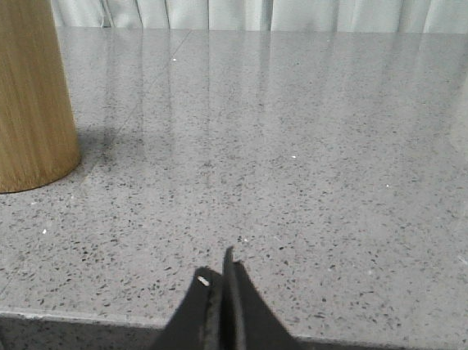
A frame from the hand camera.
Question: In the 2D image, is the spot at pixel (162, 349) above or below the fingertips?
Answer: below

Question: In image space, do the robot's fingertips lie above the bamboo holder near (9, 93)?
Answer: no

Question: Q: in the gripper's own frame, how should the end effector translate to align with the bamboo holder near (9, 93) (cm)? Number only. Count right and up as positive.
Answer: (-12.3, +3.8)

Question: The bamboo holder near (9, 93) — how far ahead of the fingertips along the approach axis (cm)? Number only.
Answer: 14.3

